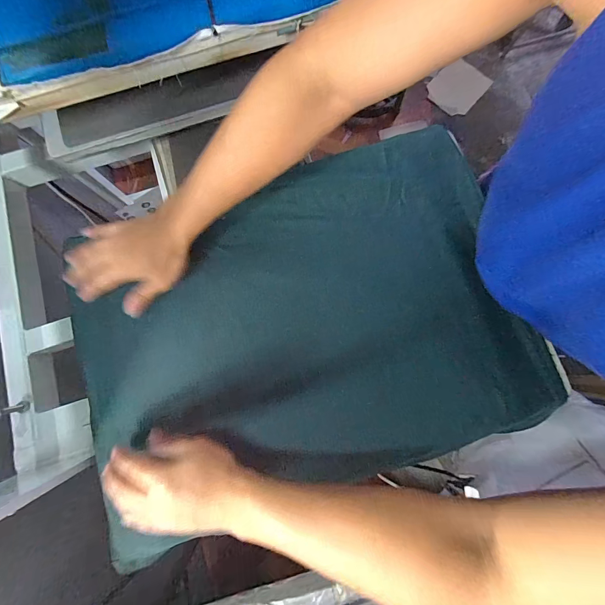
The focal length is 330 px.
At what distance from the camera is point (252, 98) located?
0.916 ft

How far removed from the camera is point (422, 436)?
41.7 cm

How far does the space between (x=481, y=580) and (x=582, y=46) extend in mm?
338

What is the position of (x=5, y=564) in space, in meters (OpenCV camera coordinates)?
(-0.532, 0.464, 0.603)

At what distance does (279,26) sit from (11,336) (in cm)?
62.1

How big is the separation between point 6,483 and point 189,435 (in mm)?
346

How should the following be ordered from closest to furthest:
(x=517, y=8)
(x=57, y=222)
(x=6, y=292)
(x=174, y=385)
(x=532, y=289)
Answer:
(x=517, y=8) → (x=532, y=289) → (x=174, y=385) → (x=6, y=292) → (x=57, y=222)

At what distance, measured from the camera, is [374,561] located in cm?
27.7

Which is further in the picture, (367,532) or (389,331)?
(389,331)

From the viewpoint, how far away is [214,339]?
42.7 centimetres

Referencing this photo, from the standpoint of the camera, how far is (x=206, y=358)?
1.388 feet

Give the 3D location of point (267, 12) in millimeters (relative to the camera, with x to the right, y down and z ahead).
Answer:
(-41, -337, 349)

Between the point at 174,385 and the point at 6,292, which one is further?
the point at 6,292

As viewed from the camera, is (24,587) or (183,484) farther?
(24,587)

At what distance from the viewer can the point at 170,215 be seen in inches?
14.05

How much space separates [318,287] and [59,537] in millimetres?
729

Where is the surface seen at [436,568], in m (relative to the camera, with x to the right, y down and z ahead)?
(0.095, 0.190, 0.258)

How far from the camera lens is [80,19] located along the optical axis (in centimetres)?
34.3

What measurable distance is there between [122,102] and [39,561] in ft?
2.681

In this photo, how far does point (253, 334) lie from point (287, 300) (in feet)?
0.207

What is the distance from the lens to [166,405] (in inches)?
16.25

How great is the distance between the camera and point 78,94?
372mm

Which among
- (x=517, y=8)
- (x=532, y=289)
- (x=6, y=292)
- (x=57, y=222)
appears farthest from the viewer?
(x=57, y=222)
